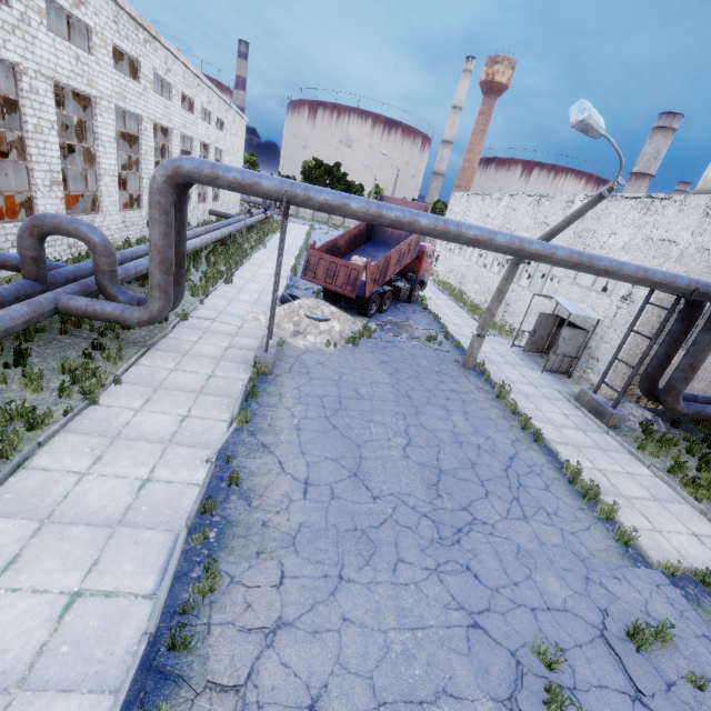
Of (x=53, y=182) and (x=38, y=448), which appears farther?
(x=53, y=182)

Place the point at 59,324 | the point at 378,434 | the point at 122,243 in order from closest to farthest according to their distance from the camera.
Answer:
the point at 378,434
the point at 59,324
the point at 122,243

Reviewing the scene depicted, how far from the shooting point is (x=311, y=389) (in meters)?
10.5

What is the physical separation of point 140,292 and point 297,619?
499 inches

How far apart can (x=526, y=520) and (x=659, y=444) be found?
25.4 ft

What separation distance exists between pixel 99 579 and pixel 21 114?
1653 centimetres

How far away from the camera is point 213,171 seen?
8477 mm

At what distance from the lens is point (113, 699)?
3.75 m

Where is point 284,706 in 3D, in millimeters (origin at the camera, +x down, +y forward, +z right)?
(3982, 4039, -802)

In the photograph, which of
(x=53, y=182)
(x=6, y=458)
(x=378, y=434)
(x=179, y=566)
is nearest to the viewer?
(x=179, y=566)

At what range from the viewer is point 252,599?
16.2 ft

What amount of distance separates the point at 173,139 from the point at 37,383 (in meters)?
24.1

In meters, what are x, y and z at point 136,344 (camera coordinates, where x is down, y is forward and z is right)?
(-0.32, 10.63, -6.56)

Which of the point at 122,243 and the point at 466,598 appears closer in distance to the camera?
the point at 466,598

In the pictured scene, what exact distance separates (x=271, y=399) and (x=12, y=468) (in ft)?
16.7

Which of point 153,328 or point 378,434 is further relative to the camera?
point 153,328

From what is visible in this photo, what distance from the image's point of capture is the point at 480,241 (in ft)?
31.8

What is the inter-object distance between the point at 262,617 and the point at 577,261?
11.1 meters

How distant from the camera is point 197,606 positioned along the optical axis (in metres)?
4.72

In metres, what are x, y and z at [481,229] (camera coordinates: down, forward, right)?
(-3.41, 9.62, 3.41)

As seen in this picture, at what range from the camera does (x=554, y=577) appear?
6410mm

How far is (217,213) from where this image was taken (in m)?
35.6

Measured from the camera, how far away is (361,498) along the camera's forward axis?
23.3 feet
